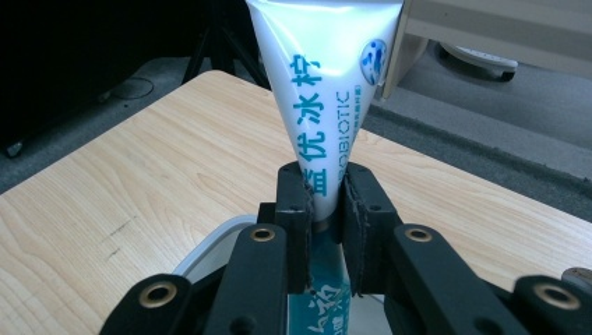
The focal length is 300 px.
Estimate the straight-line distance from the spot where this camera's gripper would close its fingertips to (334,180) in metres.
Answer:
0.02

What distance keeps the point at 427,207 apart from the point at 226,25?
49.11 inches

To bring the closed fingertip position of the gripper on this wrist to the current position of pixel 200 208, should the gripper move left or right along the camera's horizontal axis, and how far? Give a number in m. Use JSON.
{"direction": "left", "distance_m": 0.111}

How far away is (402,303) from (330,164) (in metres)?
0.04

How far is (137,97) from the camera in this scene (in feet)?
4.82

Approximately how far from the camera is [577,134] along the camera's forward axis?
127.3 cm

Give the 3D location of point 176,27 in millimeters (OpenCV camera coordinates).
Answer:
(-583, -688, 1482)

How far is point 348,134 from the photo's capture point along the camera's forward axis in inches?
3.32

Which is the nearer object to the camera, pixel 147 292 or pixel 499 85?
pixel 147 292

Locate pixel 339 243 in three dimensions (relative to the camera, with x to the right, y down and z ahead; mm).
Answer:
(14, 24, 96)

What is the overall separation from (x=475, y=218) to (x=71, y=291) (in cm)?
39.4

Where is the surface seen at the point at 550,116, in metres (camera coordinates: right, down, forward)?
(1.152, -0.228, 1.358)

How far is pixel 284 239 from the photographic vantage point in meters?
0.07

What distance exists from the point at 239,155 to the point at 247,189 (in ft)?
0.18

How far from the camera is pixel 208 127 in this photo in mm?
414

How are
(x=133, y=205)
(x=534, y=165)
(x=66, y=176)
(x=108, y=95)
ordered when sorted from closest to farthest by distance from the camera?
(x=133, y=205)
(x=66, y=176)
(x=534, y=165)
(x=108, y=95)

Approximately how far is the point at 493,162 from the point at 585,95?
754 millimetres

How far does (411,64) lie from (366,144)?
1409mm

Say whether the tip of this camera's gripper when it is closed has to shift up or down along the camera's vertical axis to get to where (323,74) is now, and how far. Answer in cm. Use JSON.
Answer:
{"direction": "up", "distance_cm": 3.0}

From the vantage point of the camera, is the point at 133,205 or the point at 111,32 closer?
the point at 133,205

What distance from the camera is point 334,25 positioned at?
7.4 cm

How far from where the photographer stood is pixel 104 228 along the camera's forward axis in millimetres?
310

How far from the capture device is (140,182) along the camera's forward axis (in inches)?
13.79

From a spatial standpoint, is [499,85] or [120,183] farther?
[499,85]

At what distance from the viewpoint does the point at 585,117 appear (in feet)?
4.42

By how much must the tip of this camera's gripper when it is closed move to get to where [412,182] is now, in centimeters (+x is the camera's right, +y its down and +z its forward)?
(12.6, 1.1, 23.7)

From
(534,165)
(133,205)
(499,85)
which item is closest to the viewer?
(133,205)
